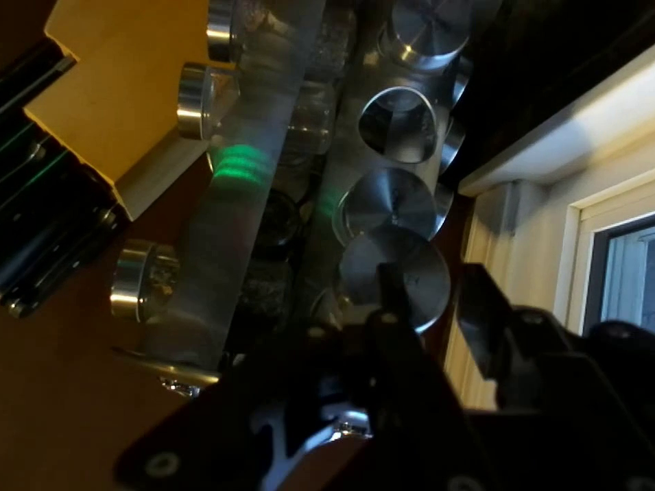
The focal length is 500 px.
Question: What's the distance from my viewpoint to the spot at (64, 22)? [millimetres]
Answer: 412 mm

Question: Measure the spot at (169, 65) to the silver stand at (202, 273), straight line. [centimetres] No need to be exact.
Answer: 25 cm

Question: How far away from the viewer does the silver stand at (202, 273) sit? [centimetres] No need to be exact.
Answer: 25 cm

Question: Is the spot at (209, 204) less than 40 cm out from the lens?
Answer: yes

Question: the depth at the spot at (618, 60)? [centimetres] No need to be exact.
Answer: 38 cm

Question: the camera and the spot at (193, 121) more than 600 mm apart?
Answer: no

